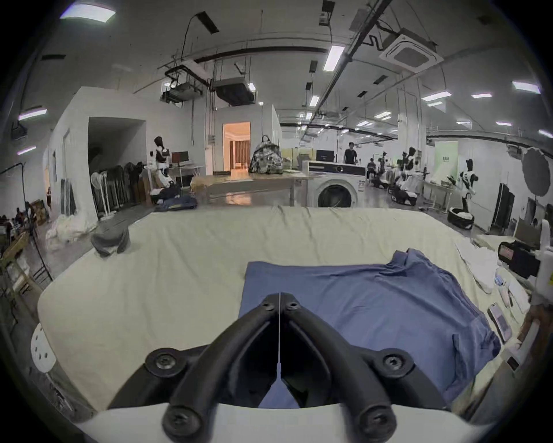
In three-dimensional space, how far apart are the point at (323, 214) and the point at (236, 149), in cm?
642.1 cm.
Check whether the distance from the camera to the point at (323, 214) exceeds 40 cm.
Yes.
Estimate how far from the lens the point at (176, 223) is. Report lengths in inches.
27.1 in.
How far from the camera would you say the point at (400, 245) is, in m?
0.552 m.
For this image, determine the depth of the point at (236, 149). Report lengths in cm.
626.1 cm.
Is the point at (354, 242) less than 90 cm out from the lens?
Yes.
